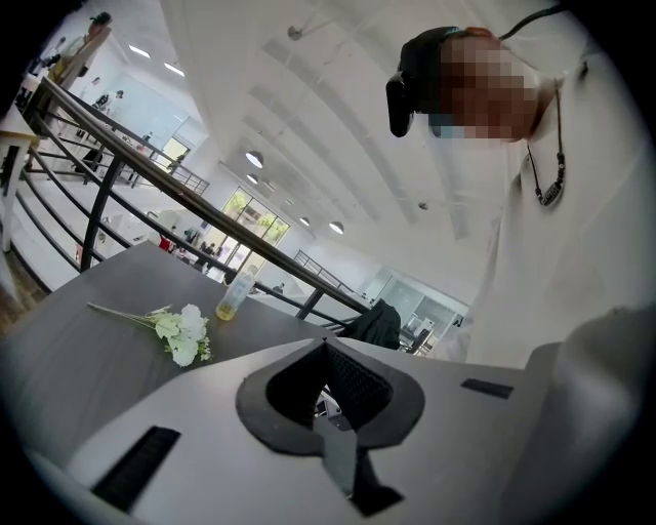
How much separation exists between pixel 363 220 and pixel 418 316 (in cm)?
417.1

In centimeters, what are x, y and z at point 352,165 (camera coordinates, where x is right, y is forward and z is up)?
(73.7, 377.7, 261.2)

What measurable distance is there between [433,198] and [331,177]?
3.12 meters

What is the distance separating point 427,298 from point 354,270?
9.037 feet

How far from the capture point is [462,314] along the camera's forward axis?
11.388 feet

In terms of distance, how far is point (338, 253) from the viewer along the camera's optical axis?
20.899 ft

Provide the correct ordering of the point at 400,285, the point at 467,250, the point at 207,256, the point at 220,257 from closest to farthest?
1. the point at 207,256
2. the point at 467,250
3. the point at 400,285
4. the point at 220,257

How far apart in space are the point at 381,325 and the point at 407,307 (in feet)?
14.97

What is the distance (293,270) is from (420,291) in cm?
506.7

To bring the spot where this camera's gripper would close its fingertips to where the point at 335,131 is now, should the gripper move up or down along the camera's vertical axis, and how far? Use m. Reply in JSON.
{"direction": "up", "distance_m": 3.069}

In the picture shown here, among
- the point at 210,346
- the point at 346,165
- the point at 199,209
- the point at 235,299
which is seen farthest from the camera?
the point at 346,165

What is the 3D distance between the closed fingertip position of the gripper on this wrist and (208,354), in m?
0.39

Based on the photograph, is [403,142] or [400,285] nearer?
[403,142]

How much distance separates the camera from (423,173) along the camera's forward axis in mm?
2597

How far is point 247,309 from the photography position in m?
0.62

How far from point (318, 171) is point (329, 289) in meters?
4.89

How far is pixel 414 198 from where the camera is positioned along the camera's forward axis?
11.122ft

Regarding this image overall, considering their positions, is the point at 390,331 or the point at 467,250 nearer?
the point at 390,331

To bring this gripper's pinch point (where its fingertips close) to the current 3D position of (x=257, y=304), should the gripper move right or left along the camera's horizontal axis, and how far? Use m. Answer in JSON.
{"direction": "left", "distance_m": 0.348}

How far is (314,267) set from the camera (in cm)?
670.5

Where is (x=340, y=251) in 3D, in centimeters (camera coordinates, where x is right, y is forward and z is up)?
(65.5, 634.6, 40.3)

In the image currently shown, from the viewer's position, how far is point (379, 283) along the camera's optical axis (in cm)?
537.5

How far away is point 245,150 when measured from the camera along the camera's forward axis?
4.94m

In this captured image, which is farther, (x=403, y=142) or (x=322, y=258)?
(x=322, y=258)

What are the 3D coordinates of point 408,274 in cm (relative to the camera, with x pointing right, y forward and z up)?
(229.3, 393.3, -35.4)

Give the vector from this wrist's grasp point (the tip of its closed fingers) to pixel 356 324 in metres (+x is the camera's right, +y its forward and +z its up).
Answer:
(0.223, 0.973, -0.414)

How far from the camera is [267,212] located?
22.115ft
